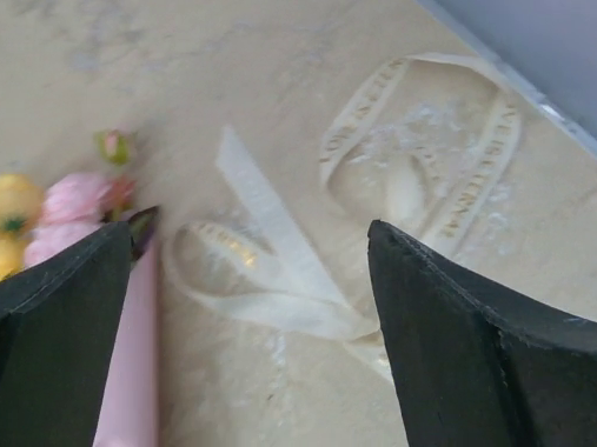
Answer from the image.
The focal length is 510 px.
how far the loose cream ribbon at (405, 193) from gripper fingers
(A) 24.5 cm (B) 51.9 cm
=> (A)
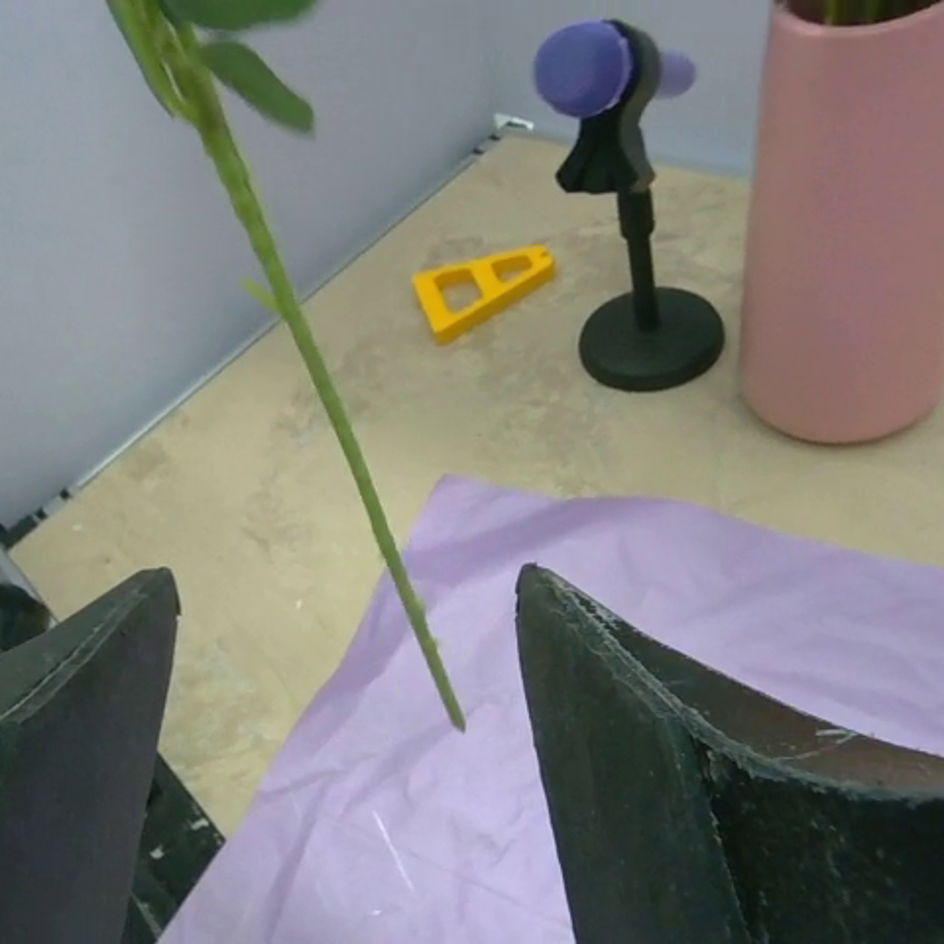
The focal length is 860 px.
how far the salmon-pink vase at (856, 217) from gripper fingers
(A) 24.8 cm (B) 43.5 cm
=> (B)
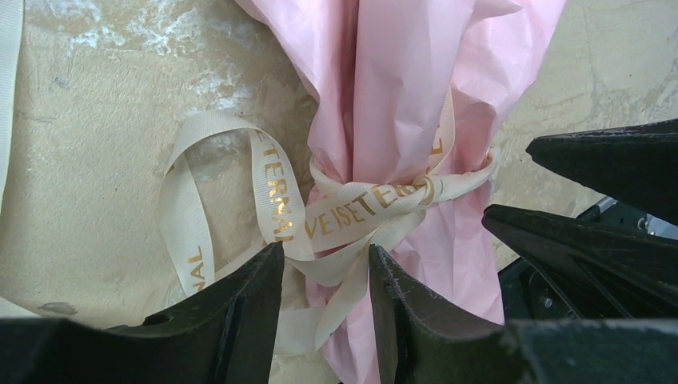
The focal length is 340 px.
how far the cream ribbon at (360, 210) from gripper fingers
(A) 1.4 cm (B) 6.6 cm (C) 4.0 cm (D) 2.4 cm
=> (D)
